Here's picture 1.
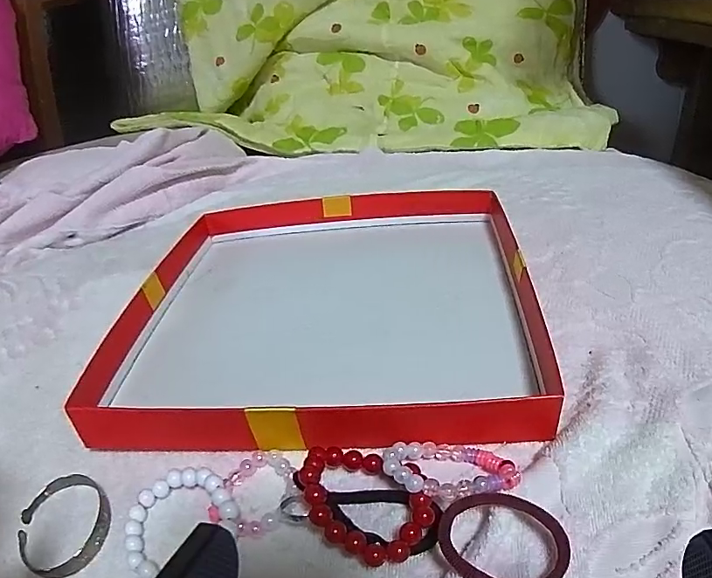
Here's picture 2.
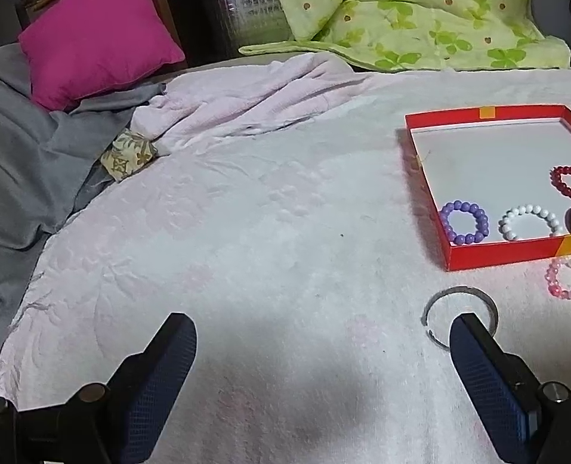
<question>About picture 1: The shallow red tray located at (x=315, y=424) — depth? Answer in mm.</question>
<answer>Approximately 246 mm</answer>
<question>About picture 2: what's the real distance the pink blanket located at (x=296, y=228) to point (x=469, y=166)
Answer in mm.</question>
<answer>Approximately 222 mm</answer>
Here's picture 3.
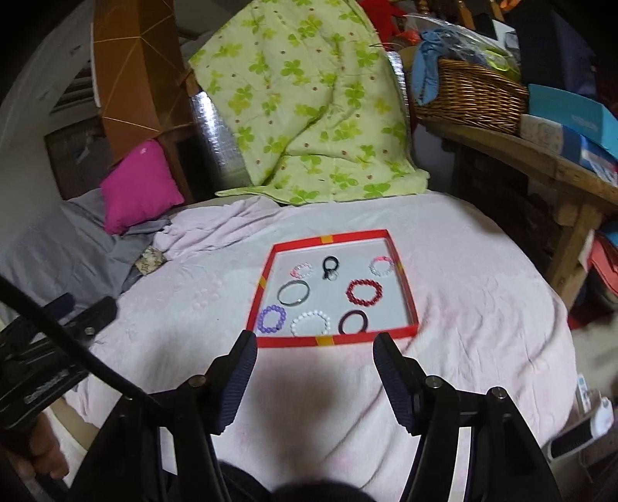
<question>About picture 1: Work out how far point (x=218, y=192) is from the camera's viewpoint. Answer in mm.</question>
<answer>Approximately 678 mm</answer>
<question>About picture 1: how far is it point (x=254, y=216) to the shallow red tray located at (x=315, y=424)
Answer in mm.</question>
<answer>Approximately 280 mm</answer>
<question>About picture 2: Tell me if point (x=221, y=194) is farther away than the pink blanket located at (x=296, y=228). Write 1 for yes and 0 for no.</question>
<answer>1</answer>
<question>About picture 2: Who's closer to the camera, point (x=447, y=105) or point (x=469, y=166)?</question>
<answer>Point (x=469, y=166)</answer>
